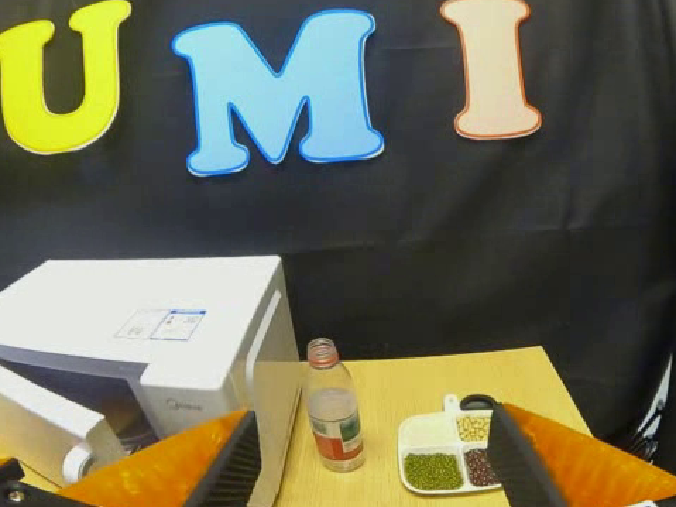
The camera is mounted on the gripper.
the point at (632,497) depth from viewpoint (m)	0.08
the point at (385,384) vs the point at (115,349) nearer	point at (115,349)
the point at (558,106) depth estimate (m)	0.69
est. distance the point at (385,384) to the point at (632,497) (m)	0.60
measured distance the point at (115,349) to the point at (558,106) (m)	0.78
spatial distance the point at (360,58) to the point at (233,117) (m)	0.24
distance from camera to the point at (373,72) (m)	0.69
